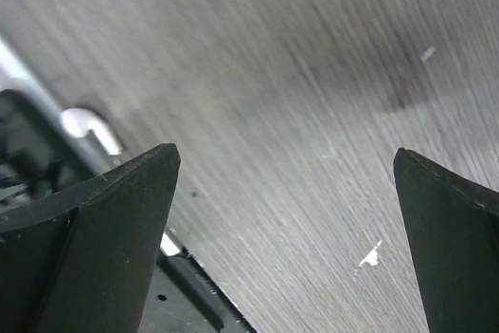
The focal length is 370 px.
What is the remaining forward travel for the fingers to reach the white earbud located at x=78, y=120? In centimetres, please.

3cm

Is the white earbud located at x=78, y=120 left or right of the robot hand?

left

